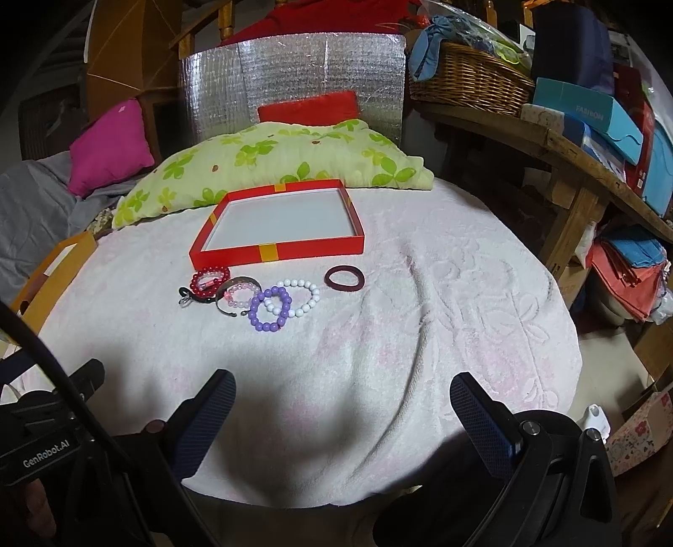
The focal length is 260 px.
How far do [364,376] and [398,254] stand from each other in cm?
21.2

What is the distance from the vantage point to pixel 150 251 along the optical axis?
1.342 ft

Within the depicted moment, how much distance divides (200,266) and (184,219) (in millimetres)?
263

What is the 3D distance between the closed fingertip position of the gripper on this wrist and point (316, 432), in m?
0.119

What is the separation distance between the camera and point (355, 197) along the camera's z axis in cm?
54.2

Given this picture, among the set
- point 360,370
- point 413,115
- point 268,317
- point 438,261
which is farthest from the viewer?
point 413,115

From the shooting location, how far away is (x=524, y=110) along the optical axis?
45.5 centimetres

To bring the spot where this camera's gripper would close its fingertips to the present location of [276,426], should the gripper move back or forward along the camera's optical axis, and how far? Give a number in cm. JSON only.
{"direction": "forward", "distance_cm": 7.8}

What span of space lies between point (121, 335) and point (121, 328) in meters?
0.014

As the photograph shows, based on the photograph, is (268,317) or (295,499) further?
(268,317)

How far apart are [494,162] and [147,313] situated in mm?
1225

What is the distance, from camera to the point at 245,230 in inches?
16.86

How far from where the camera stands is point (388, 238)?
0.420 metres

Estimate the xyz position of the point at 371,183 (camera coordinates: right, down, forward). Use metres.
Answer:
(0.072, -0.271, 0.574)

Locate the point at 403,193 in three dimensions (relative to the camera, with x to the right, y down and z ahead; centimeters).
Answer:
(15.1, -24.8, 57.5)

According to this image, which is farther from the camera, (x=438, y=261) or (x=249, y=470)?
(x=438, y=261)

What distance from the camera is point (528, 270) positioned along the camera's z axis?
1.227 ft

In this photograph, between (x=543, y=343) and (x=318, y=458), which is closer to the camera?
(x=318, y=458)

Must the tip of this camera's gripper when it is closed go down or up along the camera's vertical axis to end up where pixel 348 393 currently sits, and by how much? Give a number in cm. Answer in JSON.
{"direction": "down", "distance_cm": 5.5}

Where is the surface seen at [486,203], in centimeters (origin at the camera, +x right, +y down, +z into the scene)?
(59.7, -38.2, 89.5)

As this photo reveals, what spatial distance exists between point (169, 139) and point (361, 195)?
99.6cm

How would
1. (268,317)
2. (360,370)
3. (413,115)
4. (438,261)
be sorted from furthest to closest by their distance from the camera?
(413,115) → (438,261) → (268,317) → (360,370)

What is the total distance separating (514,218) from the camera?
29.18 inches

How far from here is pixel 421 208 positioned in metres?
0.515

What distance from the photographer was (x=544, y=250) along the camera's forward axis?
0.506m

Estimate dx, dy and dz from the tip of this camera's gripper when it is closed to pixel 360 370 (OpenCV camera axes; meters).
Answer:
(0.018, 0.036, 0.118)

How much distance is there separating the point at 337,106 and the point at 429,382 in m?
1.053
